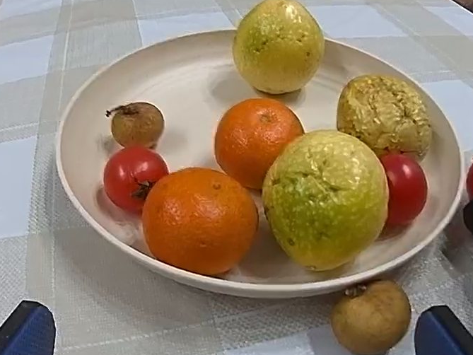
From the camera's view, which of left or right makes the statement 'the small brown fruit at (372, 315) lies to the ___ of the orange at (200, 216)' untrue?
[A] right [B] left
B
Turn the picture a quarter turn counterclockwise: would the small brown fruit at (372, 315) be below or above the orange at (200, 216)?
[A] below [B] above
B
